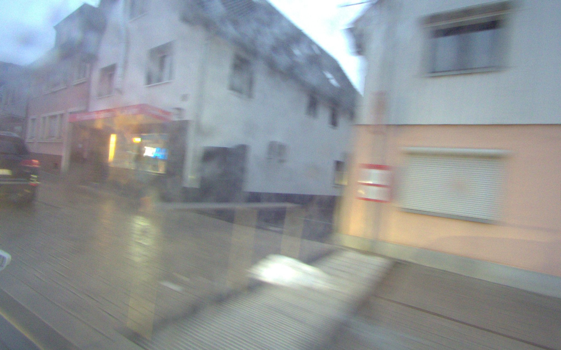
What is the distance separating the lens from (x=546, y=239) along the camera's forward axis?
487 cm

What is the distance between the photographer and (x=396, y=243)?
6.11 meters

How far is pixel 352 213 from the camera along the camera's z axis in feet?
21.8

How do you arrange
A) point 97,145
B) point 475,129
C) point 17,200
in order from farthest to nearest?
point 97,145, point 17,200, point 475,129

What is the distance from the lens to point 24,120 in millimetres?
21437

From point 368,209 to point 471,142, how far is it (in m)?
2.33

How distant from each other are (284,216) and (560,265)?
9203 millimetres

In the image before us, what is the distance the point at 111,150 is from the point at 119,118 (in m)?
2.91

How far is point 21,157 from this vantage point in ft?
21.9

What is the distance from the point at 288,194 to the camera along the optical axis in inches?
510

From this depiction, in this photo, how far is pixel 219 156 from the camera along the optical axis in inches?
355

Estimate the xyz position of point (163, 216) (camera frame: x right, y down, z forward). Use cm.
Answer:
(-318, 87, 772)

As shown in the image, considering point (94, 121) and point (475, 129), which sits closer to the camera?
point (475, 129)

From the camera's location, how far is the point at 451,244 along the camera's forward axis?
559cm

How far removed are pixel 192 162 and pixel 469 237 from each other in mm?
7329

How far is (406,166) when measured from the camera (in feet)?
20.0

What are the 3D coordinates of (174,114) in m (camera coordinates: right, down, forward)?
(-3.43, -2.12, 9.20)

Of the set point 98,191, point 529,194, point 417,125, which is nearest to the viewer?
point 529,194

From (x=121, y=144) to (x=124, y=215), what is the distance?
5.65 meters

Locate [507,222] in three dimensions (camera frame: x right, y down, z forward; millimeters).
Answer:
(4060, 681, 5179)

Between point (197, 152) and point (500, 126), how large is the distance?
7.50m

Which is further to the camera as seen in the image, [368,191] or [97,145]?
[97,145]

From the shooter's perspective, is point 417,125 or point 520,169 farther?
point 417,125
